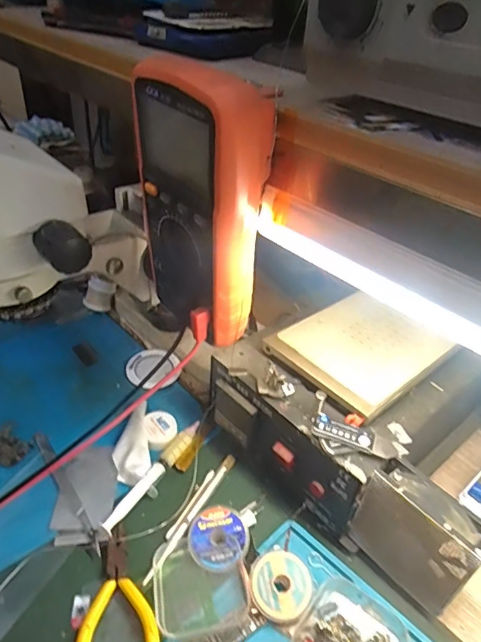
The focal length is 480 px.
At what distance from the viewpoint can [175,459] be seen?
428 millimetres

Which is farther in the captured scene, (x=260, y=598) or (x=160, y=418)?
(x=160, y=418)

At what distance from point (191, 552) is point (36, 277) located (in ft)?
0.80

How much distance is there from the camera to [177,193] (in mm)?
299

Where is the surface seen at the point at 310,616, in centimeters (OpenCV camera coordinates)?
(4.8, 20.2, 33.1)

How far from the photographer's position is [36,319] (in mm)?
584

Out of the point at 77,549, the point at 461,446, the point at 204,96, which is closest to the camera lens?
the point at 204,96

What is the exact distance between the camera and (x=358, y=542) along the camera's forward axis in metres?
0.37

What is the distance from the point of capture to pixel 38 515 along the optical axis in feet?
1.27

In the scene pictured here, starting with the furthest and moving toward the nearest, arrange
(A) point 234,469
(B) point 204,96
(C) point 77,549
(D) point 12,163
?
(A) point 234,469 → (C) point 77,549 → (D) point 12,163 → (B) point 204,96

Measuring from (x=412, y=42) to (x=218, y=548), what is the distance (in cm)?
34.4

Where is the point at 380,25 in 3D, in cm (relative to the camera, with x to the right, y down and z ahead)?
(6.6, -13.9, 22.8)

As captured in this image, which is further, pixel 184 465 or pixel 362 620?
pixel 184 465

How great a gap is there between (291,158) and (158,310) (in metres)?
0.28

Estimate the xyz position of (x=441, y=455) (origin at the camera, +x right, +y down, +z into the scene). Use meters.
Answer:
(0.188, 0.125, 0.452)

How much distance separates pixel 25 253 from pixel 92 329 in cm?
22.7

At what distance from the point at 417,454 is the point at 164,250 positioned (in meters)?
0.29

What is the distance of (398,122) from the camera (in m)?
0.25

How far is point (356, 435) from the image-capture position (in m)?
0.35

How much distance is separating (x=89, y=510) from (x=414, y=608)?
0.839ft

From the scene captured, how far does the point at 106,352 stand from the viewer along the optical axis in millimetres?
548

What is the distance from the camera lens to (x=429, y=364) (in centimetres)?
40.5

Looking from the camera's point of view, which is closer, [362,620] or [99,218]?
[362,620]
